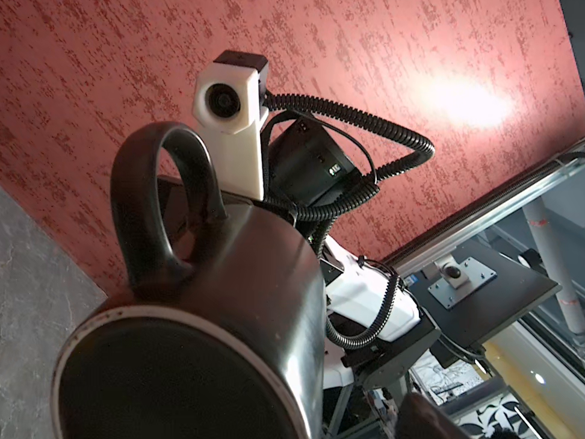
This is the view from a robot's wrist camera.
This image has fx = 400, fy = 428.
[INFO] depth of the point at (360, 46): 28.7 in
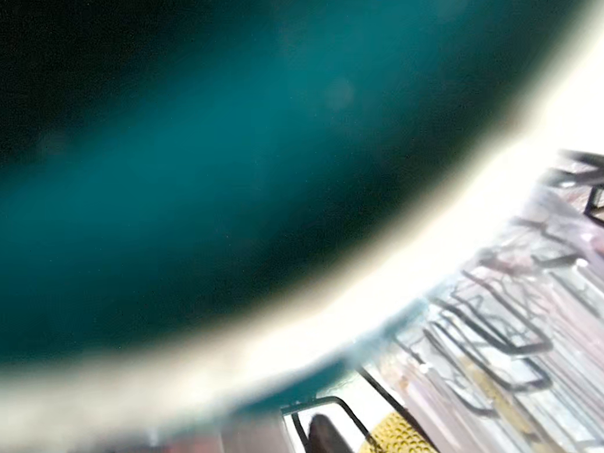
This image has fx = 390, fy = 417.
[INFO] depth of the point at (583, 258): 4.7 in
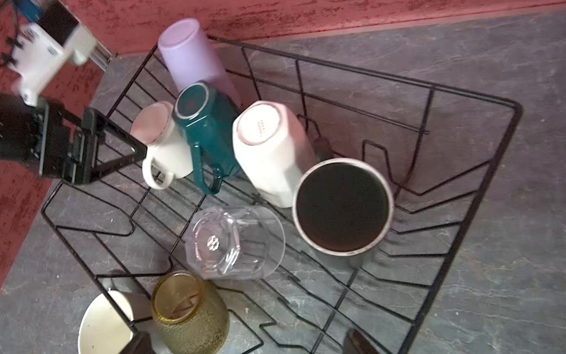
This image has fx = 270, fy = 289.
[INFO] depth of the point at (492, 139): 13.7 in
